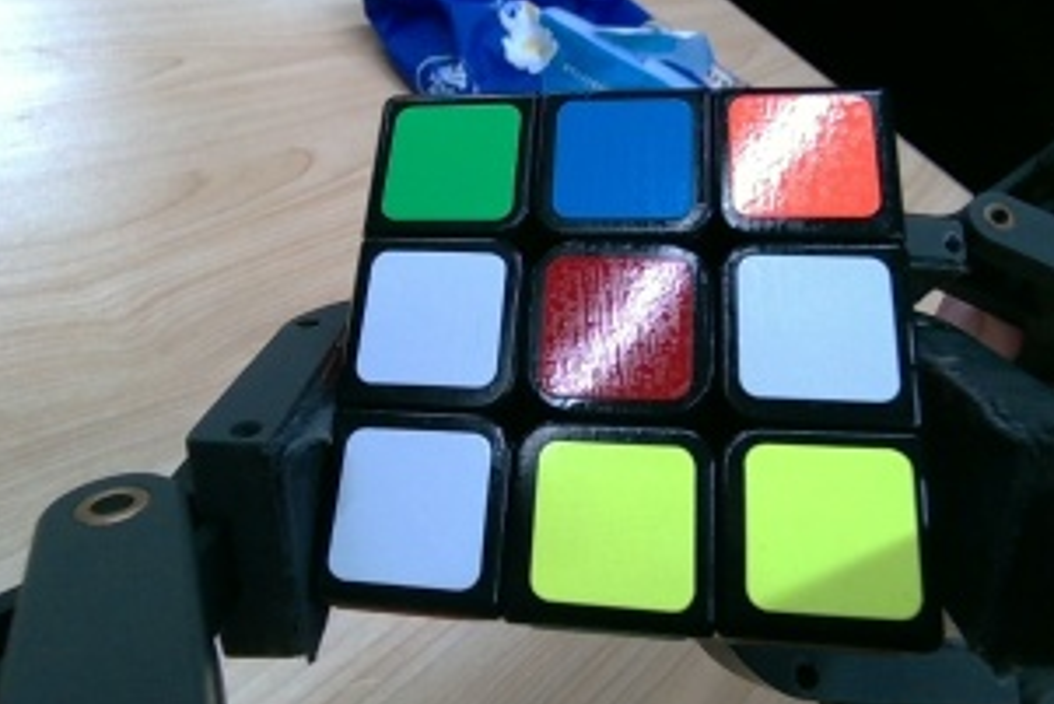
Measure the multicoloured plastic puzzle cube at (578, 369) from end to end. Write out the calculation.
Real size ≈ 6.0 cm
Opposite edges: (344, 369), (912, 369)
Size in pixels = 912 − 344 = 568 px
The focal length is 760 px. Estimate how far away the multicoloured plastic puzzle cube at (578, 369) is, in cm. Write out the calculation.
Depth = focal length × real size ÷ size in pixels = 760 × 6.0 ÷ 568 = 8.0 cm
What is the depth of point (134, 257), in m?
0.227
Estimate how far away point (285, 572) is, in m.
0.074
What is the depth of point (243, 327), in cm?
22.5
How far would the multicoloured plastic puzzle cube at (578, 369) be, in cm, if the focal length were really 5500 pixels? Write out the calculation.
Depth = focal length × real size ÷ size in pixels = 5500 × 6.0 ÷ 568 = 58.1 cm
